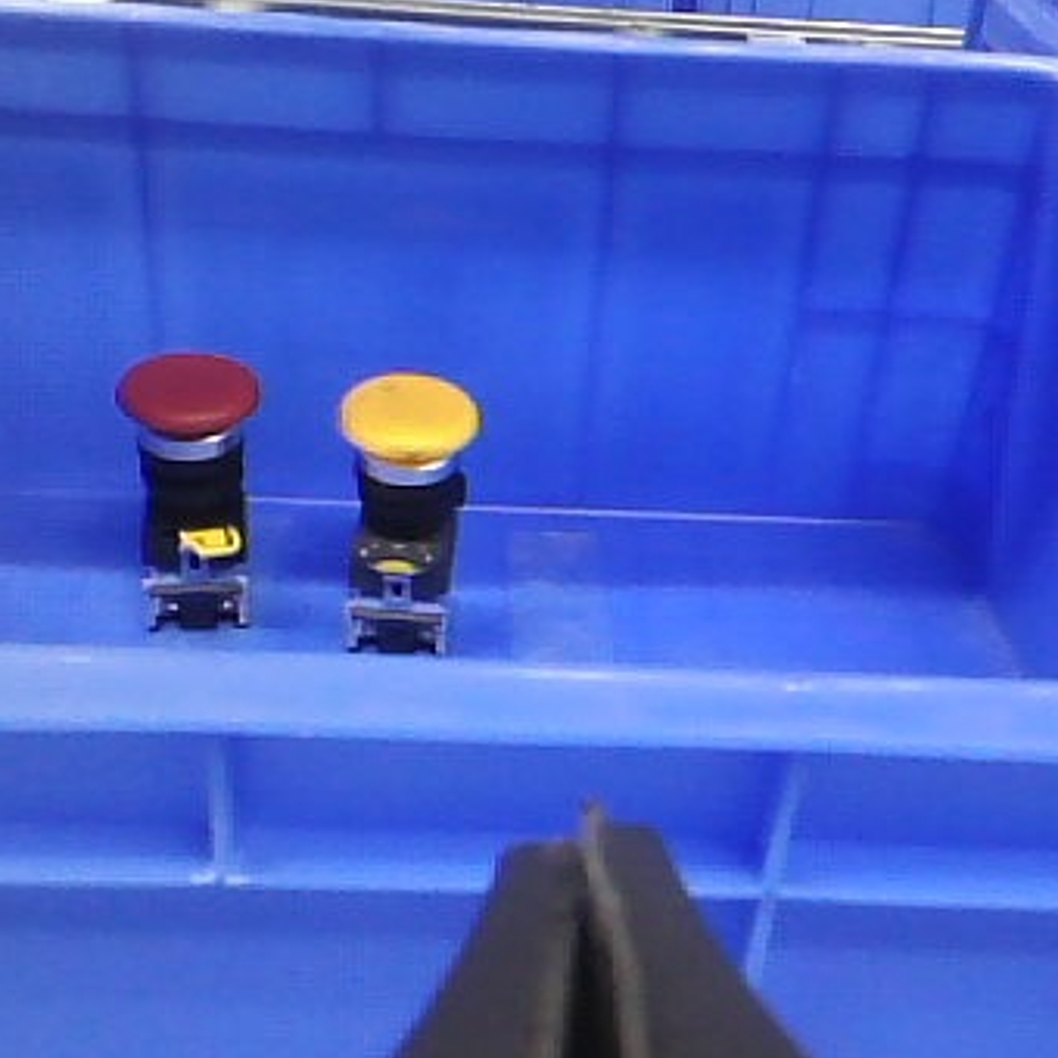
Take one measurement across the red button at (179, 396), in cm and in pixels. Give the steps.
True size ≈ 3.7 cm
Opposite edges: (116, 396), (259, 396)
Apparent size = 259 - 116 = 143 px
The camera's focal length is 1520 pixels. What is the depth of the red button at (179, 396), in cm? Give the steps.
Distance from the camera = focal length * true size / apparent size = 1520 * 3.7 / 143 = 39.3 cm
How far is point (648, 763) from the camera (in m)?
0.17
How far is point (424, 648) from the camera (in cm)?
42.9
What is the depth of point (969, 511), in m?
0.49
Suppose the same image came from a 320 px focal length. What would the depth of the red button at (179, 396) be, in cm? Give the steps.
Distance from the camera = focal length * true size / apparent size = 320 * 3.7 / 143 = 8.3 cm
